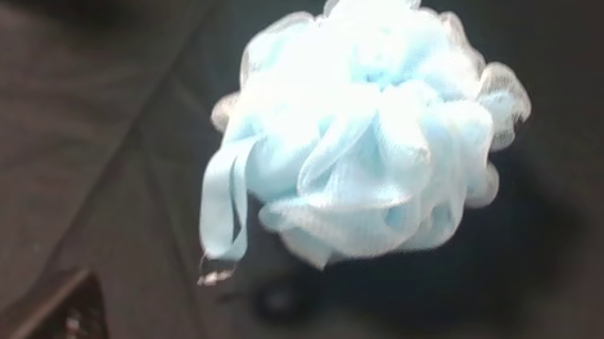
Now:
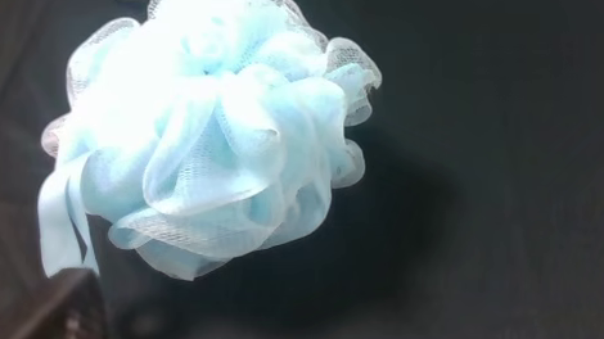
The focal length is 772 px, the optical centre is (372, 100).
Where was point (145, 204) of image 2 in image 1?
[297, 194]
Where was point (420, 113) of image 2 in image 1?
[563, 142]
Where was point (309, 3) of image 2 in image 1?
[468, 13]
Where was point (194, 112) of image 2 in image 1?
[354, 119]
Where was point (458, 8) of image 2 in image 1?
out of view
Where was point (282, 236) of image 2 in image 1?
[411, 245]
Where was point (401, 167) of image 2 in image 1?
[535, 194]
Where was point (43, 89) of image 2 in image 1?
[214, 61]
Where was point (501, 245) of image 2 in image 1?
out of view
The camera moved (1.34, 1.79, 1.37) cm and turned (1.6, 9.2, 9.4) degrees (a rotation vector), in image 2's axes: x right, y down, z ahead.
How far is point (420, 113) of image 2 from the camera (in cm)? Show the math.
Match in image 1: (563, 142)
Lens distortion: small
With the camera's turn undone = (563, 142) rotated by (-1.6, -9.2, -9.4) degrees = (442, 141)
Disparity in y = 141 - 113 = 28 px
Pixels from centre = 141 - 100 = 41 px
Depth = (focal length * move down - pixels from centre * move ahead) / disparity = (772 * 1.79 - 41 * 1.37) / 28 = (1381.88 - 56.17) / 28 = 1325.71 / 28 = 47.3 cm
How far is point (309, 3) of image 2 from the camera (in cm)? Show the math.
Match in image 1: (468, 13)
Lens distortion: small
With the camera's turn undone = (468, 13) rotated by (-1.6, -9.2, -9.4) degrees = (330, 31)
Disparity in y = 31 - 3 = 28 px
Pixels from centre = 31 - 100 = -69 px
Depth = (focal length * move down - pixels from centre * move ahead) / disparity = (772 * 1.79 - (-69) * 1.37) / 28 = (1381.88 - (-94.53)) / 28 = 1476.41 / 28 = 52.7 cm
